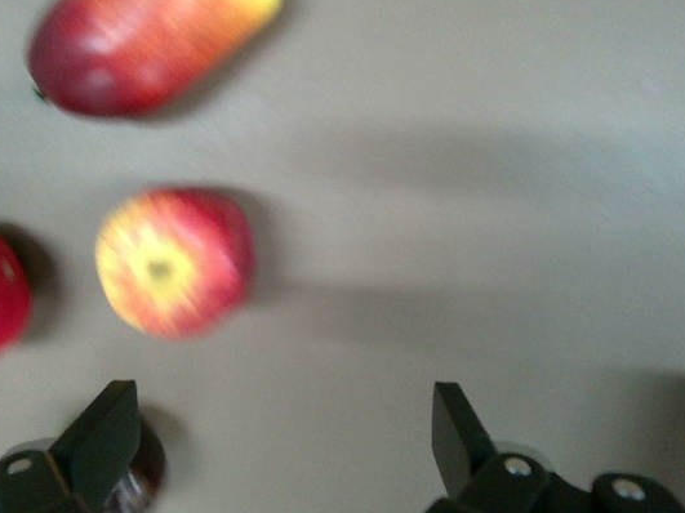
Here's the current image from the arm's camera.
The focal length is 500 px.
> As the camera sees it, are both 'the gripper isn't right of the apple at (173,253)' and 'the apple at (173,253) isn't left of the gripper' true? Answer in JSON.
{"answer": "no"}
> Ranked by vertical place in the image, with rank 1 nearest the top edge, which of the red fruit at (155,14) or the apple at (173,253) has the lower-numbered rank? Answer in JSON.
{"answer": "the red fruit"}
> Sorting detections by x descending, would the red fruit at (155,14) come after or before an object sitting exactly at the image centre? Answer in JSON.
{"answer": "after"}
